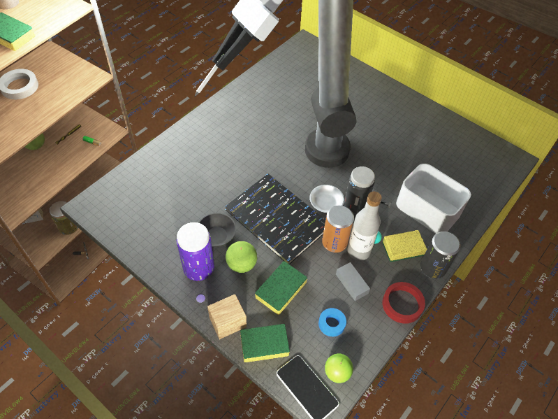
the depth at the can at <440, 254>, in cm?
126
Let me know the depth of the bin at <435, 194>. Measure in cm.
149
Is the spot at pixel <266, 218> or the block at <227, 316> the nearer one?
block at <227, 316>
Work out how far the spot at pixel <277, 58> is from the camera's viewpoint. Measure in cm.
181
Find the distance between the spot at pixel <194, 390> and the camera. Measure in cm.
191
